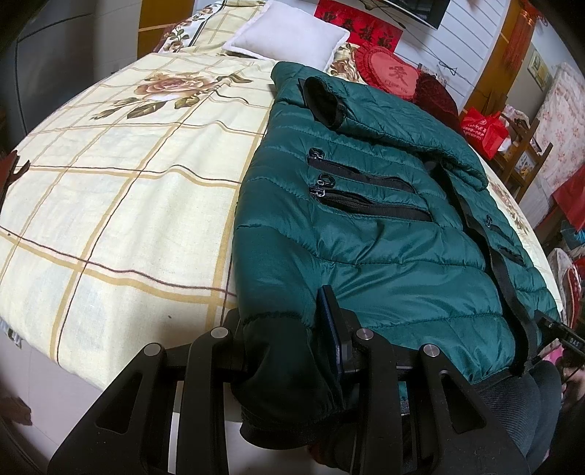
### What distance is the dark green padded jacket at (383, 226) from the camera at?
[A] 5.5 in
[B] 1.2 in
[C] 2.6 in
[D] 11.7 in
A

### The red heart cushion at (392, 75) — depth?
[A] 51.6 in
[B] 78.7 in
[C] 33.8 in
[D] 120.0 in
C

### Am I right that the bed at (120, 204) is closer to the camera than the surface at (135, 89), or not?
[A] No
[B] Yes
B

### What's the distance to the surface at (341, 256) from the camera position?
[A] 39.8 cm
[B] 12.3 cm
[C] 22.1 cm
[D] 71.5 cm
B

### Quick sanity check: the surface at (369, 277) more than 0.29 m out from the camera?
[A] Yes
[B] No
B

